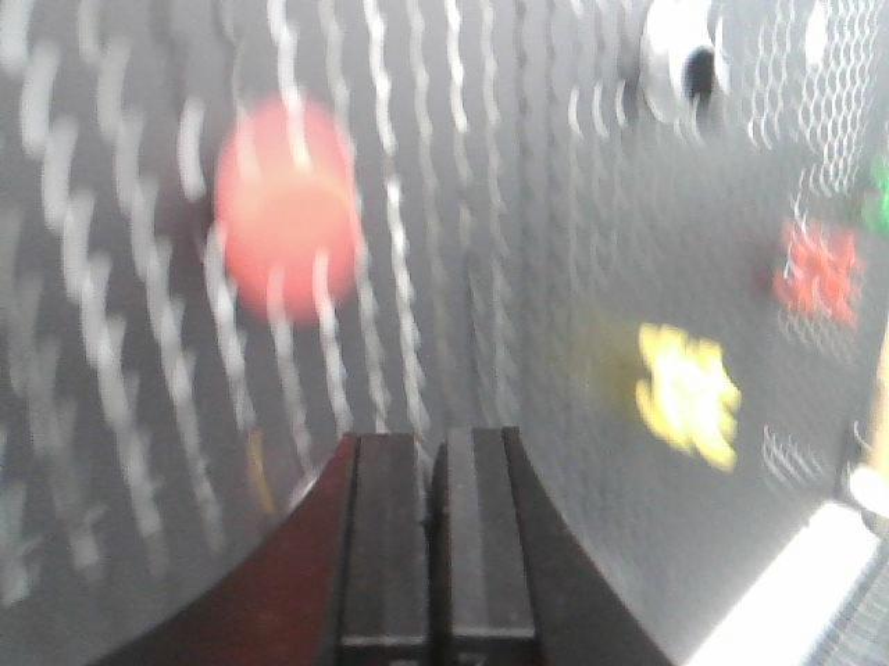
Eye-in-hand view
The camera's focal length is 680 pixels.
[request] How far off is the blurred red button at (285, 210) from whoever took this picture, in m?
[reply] approx. 0.177 meters
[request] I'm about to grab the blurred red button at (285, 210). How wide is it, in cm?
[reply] approx. 3.7 centimeters
